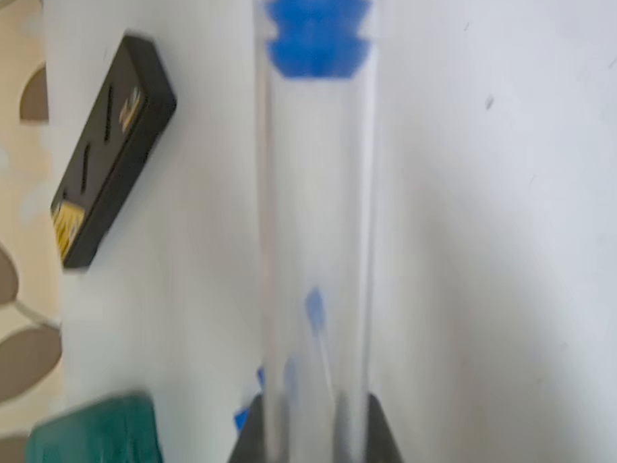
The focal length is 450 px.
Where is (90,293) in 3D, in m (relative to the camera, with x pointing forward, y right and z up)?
(0.509, -0.235, -0.058)

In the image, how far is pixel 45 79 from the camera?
0.652 metres

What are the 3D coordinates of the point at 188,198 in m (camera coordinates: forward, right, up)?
(0.365, -0.096, 0.027)

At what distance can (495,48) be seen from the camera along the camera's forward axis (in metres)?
0.186

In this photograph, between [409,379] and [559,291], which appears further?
[409,379]

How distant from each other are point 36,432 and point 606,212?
1.639 feet

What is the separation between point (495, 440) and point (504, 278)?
63 mm

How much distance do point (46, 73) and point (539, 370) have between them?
69.5 centimetres

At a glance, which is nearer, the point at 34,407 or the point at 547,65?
the point at 547,65

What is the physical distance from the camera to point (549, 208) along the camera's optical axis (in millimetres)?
177

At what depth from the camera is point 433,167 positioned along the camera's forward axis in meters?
0.211

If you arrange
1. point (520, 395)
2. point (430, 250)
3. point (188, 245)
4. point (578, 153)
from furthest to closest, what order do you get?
point (188, 245)
point (430, 250)
point (520, 395)
point (578, 153)

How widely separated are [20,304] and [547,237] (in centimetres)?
60.4

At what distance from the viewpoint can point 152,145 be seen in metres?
0.402

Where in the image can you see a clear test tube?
[315,213]

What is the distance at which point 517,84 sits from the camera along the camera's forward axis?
18.1 cm

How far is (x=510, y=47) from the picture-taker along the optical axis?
0.182m

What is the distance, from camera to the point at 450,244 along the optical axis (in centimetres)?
20.8
